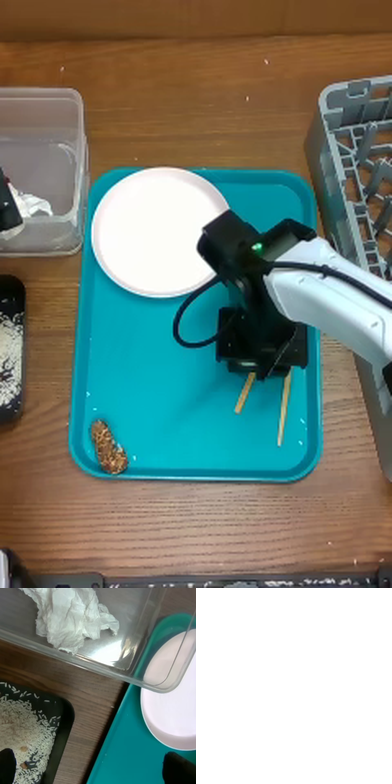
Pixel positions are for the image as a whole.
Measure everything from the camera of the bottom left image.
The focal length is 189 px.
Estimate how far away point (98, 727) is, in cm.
28.5
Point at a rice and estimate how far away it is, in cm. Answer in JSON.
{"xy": [3, 729], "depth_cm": 25.2}
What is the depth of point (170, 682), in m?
0.178
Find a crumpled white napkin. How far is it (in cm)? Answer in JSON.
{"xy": [72, 617], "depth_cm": 21.0}
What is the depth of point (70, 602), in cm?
20.5
